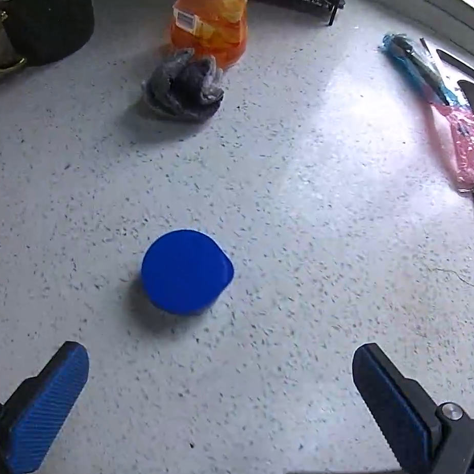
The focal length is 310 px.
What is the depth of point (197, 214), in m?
0.20
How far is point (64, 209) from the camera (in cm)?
20.0
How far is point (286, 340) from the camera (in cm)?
18.3
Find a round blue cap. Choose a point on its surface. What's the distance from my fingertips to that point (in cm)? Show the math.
Where the fingertips would meet: pixel (216, 332), depth ≈ 13.1 cm
Round blue cap: pixel (186, 270), depth ≈ 16.6 cm
Ahead = object depth − fingertip depth = 16.6 − 13.1 = 3.5 cm
Right of the fingertips ≈ -1.6 cm
Down from the fingertips ≈ -2.5 cm
Total distance = √(ahead² + right² + down²) = √(3.5² + (-1.6)² + (-2.5)²) = 4.6 cm
